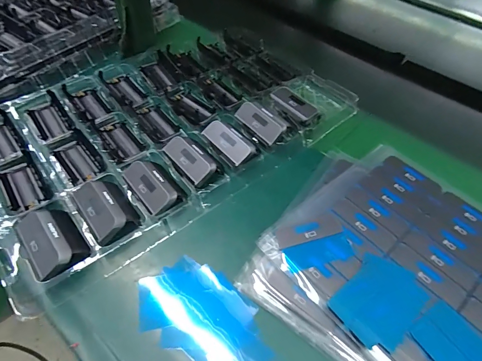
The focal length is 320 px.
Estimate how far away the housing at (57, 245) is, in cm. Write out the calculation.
Edges: (31, 211), (66, 270)
Actual size ~ 6.9 cm
Size in the image = sqrt((66 - 31)**2 + (270 - 211)**2) = 69 px
Distance = focal length * actual size / size in the image = 320 * 6.9 / 69 = 32.0 cm
